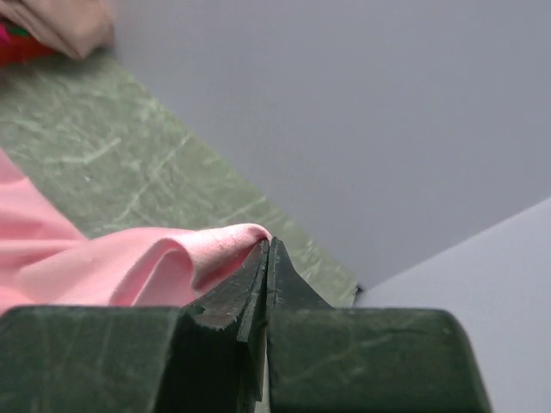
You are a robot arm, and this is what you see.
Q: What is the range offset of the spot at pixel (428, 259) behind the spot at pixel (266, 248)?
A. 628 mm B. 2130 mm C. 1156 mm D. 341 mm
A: A
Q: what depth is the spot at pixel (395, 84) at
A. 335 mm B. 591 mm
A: B
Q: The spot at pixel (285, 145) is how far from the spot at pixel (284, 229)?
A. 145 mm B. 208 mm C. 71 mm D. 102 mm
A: B
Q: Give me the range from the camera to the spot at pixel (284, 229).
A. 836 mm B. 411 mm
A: A
